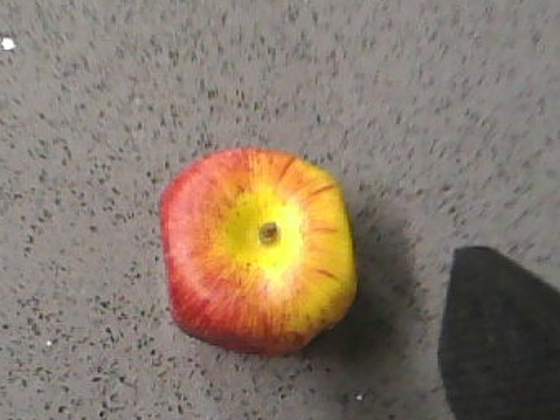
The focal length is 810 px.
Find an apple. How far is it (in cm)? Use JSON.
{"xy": [255, 219], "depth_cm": 26.4}
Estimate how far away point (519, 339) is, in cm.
9.7
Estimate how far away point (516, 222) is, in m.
0.33
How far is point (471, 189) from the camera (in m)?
0.33
